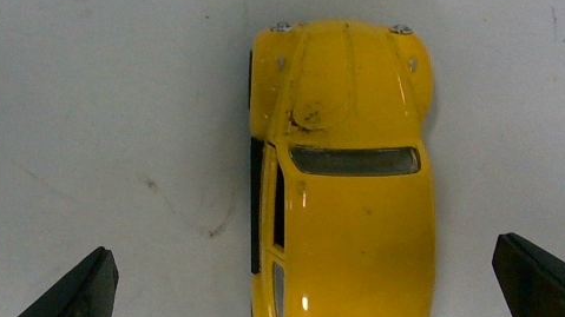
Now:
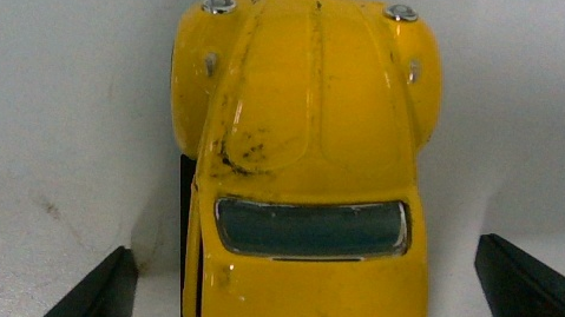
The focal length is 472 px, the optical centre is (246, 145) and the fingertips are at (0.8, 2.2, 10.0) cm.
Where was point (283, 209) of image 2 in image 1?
[334, 152]
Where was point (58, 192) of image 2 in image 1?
[156, 172]
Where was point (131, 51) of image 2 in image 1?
[212, 68]
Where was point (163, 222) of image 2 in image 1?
[235, 192]
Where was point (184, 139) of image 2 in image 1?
[259, 120]
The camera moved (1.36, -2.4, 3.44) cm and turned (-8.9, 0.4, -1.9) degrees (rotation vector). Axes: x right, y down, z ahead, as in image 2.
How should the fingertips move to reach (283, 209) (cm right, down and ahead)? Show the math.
Same point in image 1: (334, 152)
Lens distortion: small
Without the rotation = (334, 152) rotated by (8.9, -0.4, 1.9) degrees = (332, 81)
Parallax in y = 81 - 209 = -128 px
Pixels from centre = 81 - 145 = -64 px
Depth = (focal length * move down - pixels from centre * move ahead) / parallax = (472 * (-2.4) - (-64) * 3.44) / (-128) = (-1132.8 - (-220.16)) / (-128) = -912.64 / (-128) = 7.1 cm
Right of the camera = (x - centre x) * depth / focal length = (283 - 246) * 7.1 / 472 = 0.6 cm
Down from the camera = (y - centre y) * depth / focal length = (209 - 145) * 7.1 / 472 = 1.0 cm
Offset = (right, down, depth) - fingertips = (0.6, 1.0, 7.1) - (0.8, 2.2, 10.0) = (-0.2, -1.2, -2.9) cm
Is that point where the fingertips would close? no
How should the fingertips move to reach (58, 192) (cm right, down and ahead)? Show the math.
Same point in image 1: (156, 172)
Lens distortion: small
Without the rotation = (156, 172) rotated by (8.9, -0.4, 1.9) degrees = (153, 95)
Parallax in y = 95 - 192 = -97 px
Pixels from centre = 95 - 145 = -50 px
Depth = (focal length * move down - pixels from centre * move ahead) / parallax = (472 * (-2.4) - (-50) * 3.44) / (-97) = (-1132.8 - (-172)) / (-97) = -960.8 / (-97) = 9.9 cm
Right of the camera = (x - centre x) * depth / focal length = (58 - 246) * 9.9 / 472 = -3.9 cm
Down from the camera = (y - centre y) * depth / focal length = (192 - 145) * 9.9 / 472 = 1.0 cm
Offset = (right, down, depth) - fingertips = (-3.9, 1.0, 9.9) - (0.8, 2.2, 10.0) = (-4.7, -1.2, -0.1) cm
Is that point where the fingertips would close? maybe
